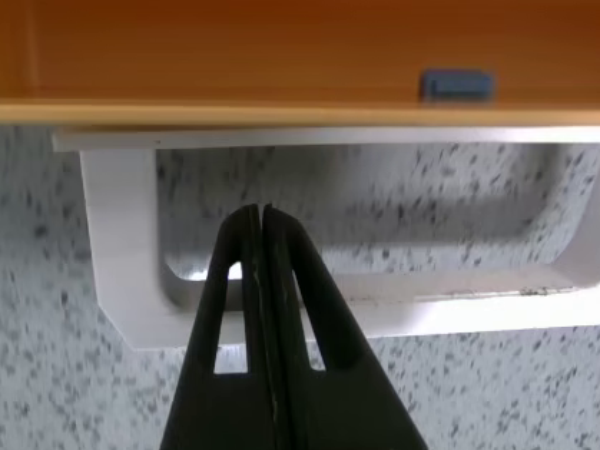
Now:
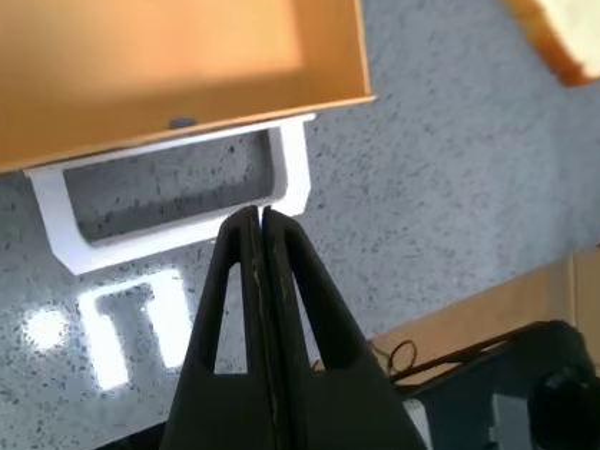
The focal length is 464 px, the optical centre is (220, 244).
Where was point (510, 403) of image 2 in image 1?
out of view
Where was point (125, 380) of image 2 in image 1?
out of view
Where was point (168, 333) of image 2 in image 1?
out of view
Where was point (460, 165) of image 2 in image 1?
out of view
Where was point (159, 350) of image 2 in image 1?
out of view
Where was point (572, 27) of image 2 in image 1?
out of view
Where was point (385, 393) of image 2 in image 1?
on the gripper
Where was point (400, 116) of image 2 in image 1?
out of view
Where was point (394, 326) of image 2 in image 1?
out of view
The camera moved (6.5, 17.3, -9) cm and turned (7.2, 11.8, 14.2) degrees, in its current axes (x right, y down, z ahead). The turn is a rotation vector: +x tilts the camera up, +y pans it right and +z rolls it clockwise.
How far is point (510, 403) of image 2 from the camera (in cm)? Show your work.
In image 1: out of view, so can't triangulate
Estimated depth: about 44.0 cm
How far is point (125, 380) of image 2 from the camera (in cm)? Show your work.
In image 1: out of view, so can't triangulate
Estimated depth: about 28.0 cm
